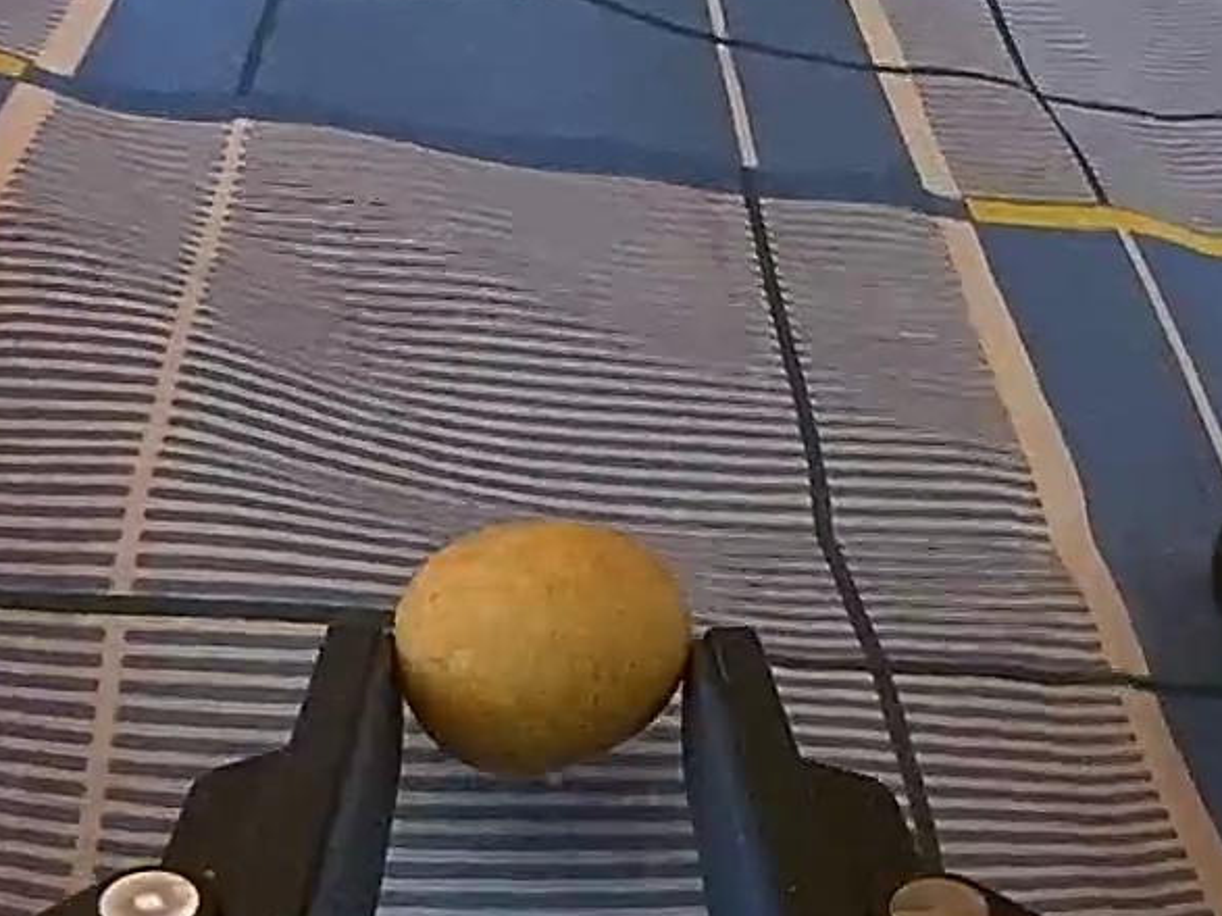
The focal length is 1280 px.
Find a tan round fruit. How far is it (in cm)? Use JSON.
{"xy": [542, 640], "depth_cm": 10.7}
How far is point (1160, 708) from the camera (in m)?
0.154
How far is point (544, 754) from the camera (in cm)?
10.9
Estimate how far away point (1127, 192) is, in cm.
25.0
